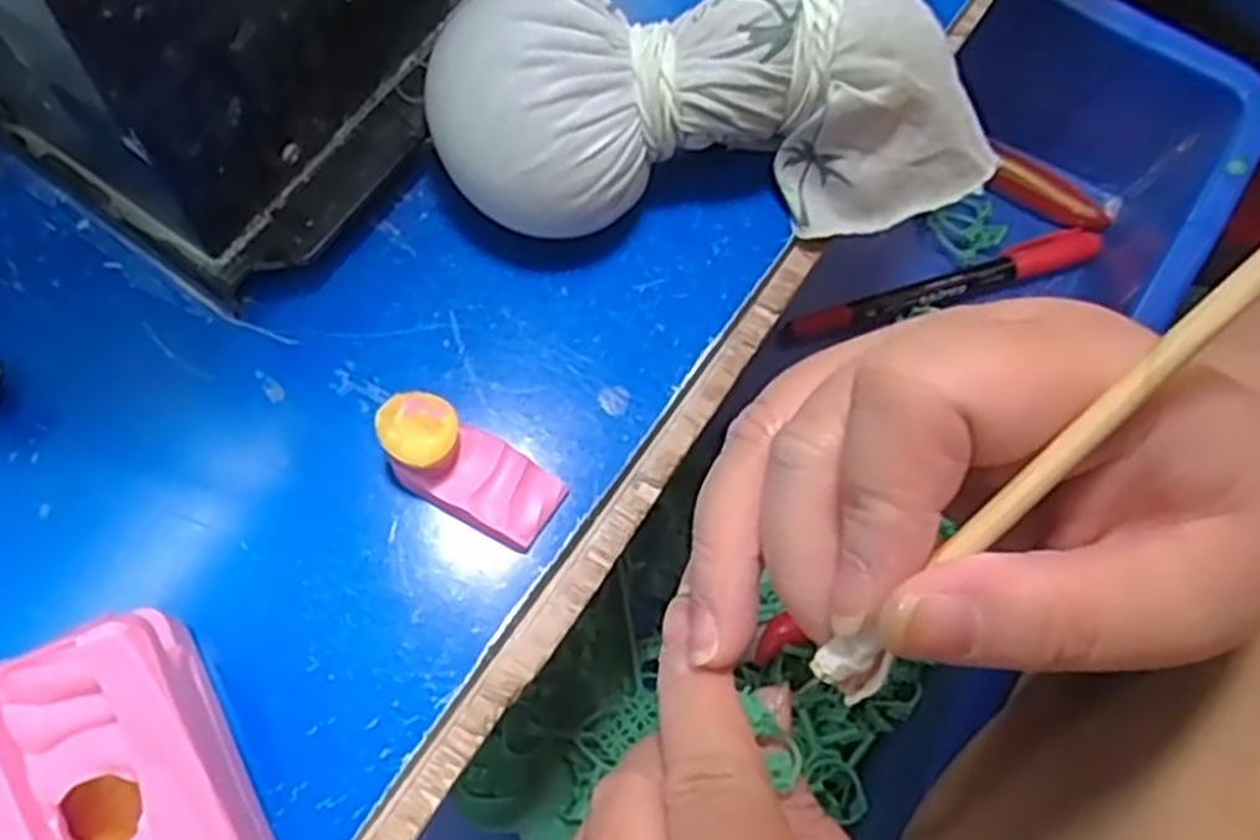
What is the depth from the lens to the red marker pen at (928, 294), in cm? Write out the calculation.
Opposite edges: (786, 342), (1101, 237)
True size across the view ≈ 14.2 cm
Apparent size = √((1101 - 786)² + (342 - 237)²) = 332 px
Focal length ≈ 920 px
Depth = focal length × true size / apparent size = 920 × 14.2 / 332 = 39.3 cm
